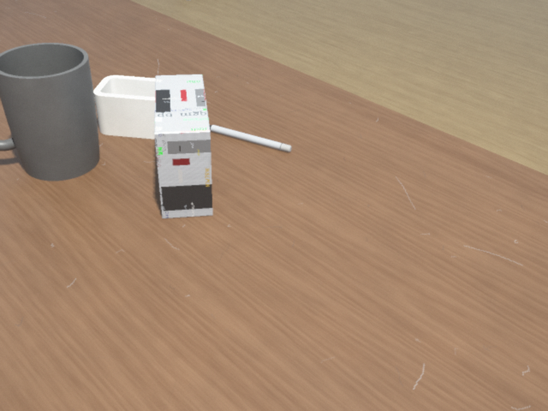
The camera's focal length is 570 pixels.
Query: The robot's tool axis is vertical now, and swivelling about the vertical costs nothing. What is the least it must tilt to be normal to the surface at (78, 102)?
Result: 89 degrees
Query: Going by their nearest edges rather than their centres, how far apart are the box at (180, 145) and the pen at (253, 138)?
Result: 1.4 inches
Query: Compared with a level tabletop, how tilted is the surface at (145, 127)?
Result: 90 degrees
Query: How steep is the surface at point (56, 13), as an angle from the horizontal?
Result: 0 degrees
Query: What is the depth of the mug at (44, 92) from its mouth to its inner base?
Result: 3.8 inches
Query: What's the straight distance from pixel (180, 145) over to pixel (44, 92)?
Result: 4.8 inches
